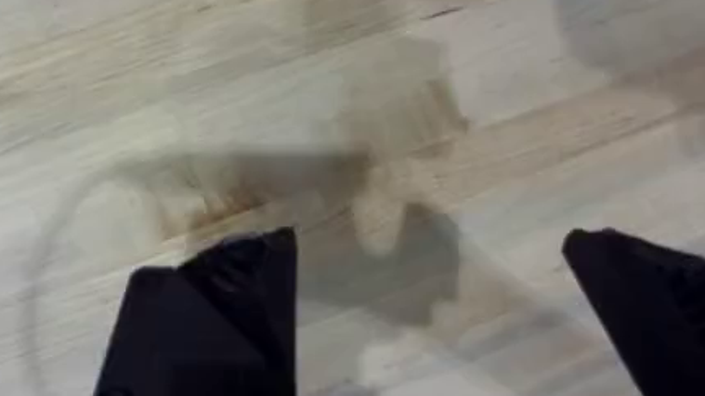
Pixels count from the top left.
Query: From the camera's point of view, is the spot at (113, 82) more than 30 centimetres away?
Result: Yes.
